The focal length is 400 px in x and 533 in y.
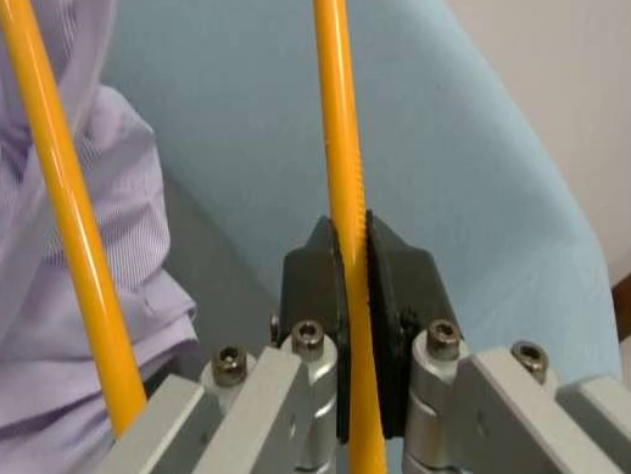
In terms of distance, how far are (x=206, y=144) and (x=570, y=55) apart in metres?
0.494

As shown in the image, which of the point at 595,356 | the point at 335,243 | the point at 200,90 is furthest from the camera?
the point at 200,90

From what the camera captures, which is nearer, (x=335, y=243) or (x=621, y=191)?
(x=335, y=243)

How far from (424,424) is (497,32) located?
53.5 cm

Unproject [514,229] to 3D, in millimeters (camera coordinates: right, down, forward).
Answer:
(254, -7, 504)

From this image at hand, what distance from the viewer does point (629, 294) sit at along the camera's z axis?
517mm

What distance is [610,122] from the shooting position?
20.32 inches

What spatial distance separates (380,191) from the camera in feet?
1.740

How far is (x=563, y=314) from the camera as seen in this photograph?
17.21 inches

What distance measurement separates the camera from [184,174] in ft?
1.942

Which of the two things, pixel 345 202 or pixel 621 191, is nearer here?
pixel 345 202

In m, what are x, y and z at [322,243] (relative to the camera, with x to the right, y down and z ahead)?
(0.002, 0.001, 0.124)

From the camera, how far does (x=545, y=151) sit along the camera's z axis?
1.682 ft

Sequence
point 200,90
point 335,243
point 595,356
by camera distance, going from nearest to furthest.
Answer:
point 335,243
point 595,356
point 200,90

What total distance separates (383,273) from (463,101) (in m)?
0.429

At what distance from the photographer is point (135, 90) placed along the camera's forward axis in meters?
0.576

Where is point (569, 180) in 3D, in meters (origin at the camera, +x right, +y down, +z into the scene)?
(0.352, -0.058, 0.547)

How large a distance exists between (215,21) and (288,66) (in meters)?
0.108

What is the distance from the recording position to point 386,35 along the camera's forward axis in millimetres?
484

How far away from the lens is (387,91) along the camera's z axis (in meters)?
0.498

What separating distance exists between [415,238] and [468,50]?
18.8 cm

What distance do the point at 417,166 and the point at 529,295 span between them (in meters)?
0.181
